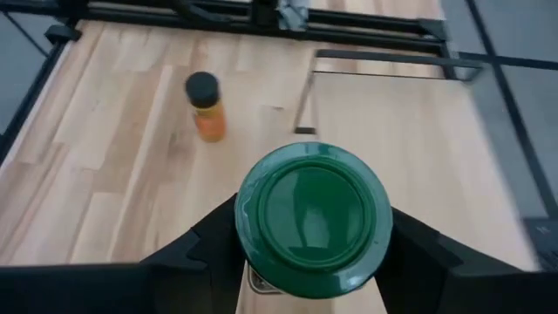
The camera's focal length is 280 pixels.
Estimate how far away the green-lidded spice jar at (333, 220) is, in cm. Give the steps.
Physical size ≈ 4.4 cm
Edges: (235, 220), (391, 220)
Apparent size = 391 − 235 = 156 px
Distance = focal length × physical size ÷ apparent size = 280 × 4.4 ÷ 156 = 7.9 cm
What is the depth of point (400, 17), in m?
0.63
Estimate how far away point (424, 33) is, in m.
0.59
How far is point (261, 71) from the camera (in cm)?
52.8
